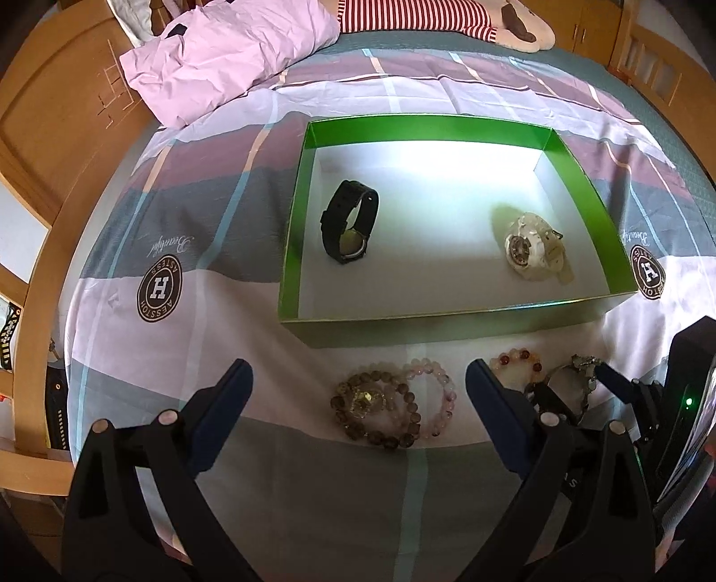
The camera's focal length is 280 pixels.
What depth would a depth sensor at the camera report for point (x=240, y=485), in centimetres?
16.9
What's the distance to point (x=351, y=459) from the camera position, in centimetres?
17.7
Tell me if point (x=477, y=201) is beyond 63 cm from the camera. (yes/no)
no
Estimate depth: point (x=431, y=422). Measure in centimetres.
18.4
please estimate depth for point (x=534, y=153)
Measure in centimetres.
25.4
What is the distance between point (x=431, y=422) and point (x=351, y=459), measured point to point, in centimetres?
6.6
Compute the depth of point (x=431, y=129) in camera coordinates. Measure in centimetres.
24.3
